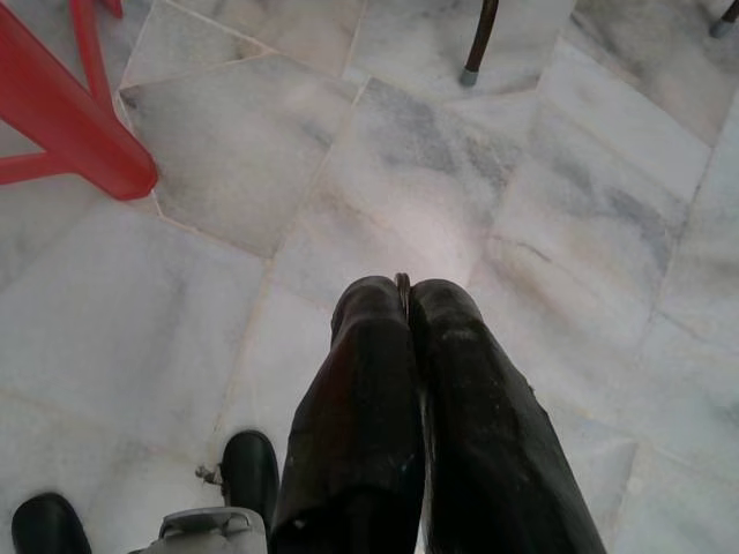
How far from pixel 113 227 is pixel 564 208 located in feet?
2.218

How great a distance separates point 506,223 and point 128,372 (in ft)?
1.912

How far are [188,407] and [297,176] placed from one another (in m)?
0.359

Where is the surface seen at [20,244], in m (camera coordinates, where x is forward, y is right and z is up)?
(0.636, -0.479, 0.040)

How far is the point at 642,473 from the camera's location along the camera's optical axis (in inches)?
26.99

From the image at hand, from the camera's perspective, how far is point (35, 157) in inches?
20.80

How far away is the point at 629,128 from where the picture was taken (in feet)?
2.578

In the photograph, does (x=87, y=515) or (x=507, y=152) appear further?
(x=507, y=152)

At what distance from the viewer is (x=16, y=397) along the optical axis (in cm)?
60.2

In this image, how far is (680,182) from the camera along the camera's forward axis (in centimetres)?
77.8

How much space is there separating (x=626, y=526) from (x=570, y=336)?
0.923 ft

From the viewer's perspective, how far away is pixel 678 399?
0.710m

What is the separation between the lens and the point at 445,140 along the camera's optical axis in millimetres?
733

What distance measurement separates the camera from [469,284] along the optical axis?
69.8cm

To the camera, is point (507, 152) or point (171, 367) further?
point (507, 152)

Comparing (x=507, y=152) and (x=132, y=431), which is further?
(x=507, y=152)

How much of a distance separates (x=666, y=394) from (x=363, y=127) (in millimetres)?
622

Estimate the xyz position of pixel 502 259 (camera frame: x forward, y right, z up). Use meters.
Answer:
(0.711, 0.204, 0.022)

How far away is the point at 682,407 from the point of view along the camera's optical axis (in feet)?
2.326

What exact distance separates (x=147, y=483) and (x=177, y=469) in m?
0.040

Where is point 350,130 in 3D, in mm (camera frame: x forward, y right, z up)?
(718, -29, 220)
